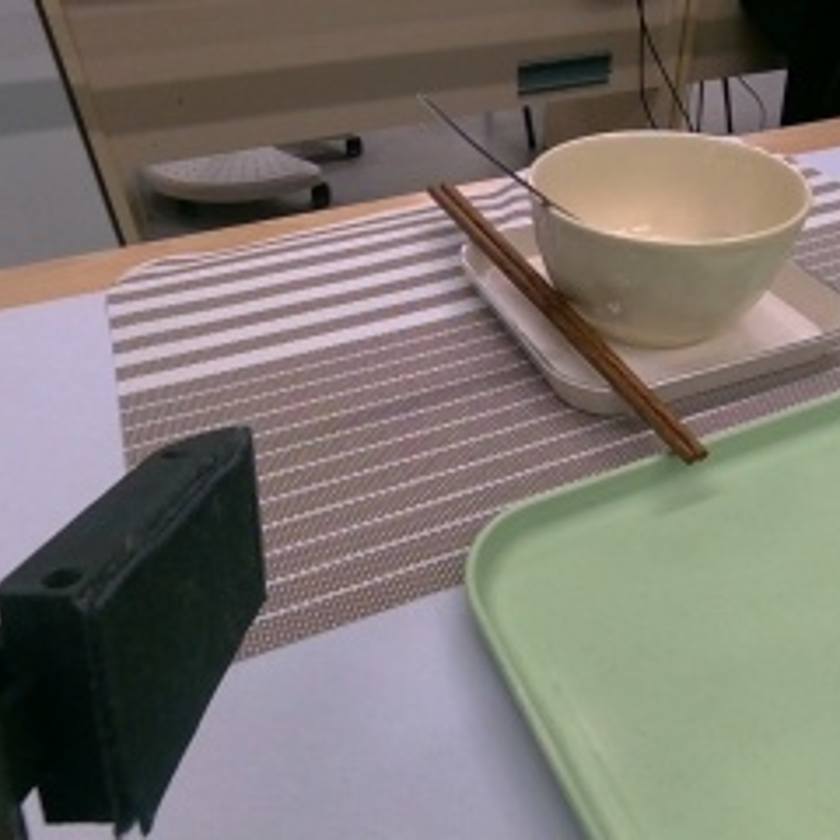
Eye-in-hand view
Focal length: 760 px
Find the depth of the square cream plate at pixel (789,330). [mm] I'd say 351 mm.
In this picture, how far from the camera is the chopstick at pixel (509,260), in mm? Roughly 363 mm from the viewpoint.
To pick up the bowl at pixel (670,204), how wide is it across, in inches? Looks like 4.0 in.
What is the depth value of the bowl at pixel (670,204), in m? It's 0.378 m away.
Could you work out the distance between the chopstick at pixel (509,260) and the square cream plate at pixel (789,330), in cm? Approximately 13.4 cm.
